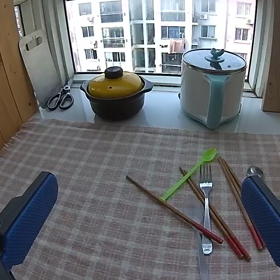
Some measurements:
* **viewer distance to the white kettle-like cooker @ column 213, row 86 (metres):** 0.460
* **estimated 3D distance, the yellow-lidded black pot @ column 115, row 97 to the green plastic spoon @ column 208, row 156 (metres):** 0.258
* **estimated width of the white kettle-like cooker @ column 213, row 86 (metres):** 0.160
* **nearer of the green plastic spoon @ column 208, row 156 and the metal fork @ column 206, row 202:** metal fork
